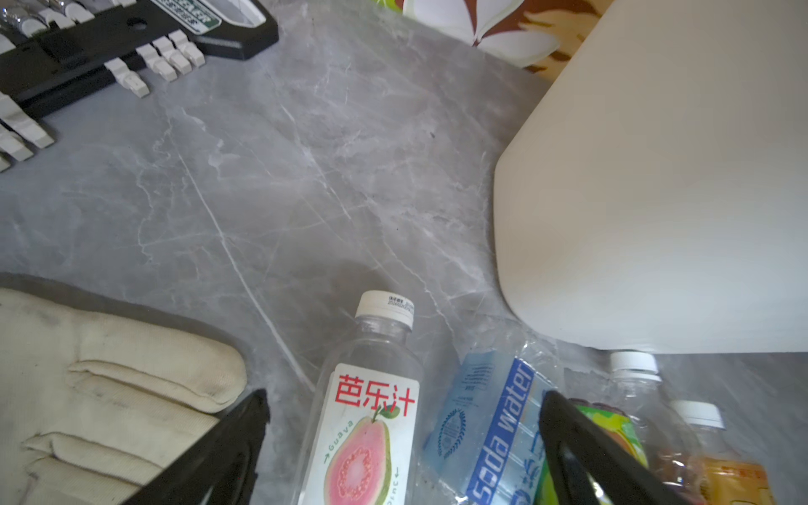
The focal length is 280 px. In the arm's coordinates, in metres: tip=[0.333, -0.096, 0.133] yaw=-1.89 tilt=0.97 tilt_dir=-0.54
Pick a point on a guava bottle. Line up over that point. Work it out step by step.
Guava bottle: pixel (363, 419)
Spot straight below the gripper: (362, 406)
Error right in the picture: about 0.001 m
Error up in the picture: about -0.006 m
Picture right, in the arm's axes = (cos(yaw), sin(yaw)) = (cos(-1.89), sin(-1.89)) = (-0.314, -0.949)
Picture up, in the arm's axes = (-sin(yaw), cos(yaw)) = (0.949, -0.314)
Move = error right * picture right + error up * picture up = 0.001 * (-0.314, -0.949) + (-0.006) * (0.949, -0.314) = (-0.006, 0.001) m
Goal = tip + move = (0.333, -0.096) + (-0.006, 0.001) = (0.327, -0.095) m
Length of the move = sqrt((-0.006)^2 + 0.001^2) = 0.006 m
Already lined up (within 0.02 m)? 0.006 < 0.02, so yes
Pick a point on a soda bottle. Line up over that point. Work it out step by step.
Soda bottle: pixel (494, 428)
Spot straight below the gripper: (362, 406)
Error right in the picture: about 0.074 m
Error up in the picture: about -0.011 m
Picture right, in the arm's axes = (cos(yaw), sin(yaw)) = (cos(-1.89), sin(-1.89)) = (-0.314, -0.949)
Picture up, in the arm's axes = (-sin(yaw), cos(yaw)) = (0.949, -0.314)
Move = error right * picture right + error up * picture up = 0.074 * (-0.314, -0.949) + (-0.011) * (0.949, -0.314) = (-0.034, -0.067) m
Goal = tip + move = (0.333, -0.096) + (-0.034, -0.067) = (0.299, -0.163) m
Length of the move = sqrt((-0.034)^2 + (-0.067)^2) = 0.075 m
Already lined up (within 0.02 m)? 0.075 >= 0.02, so no
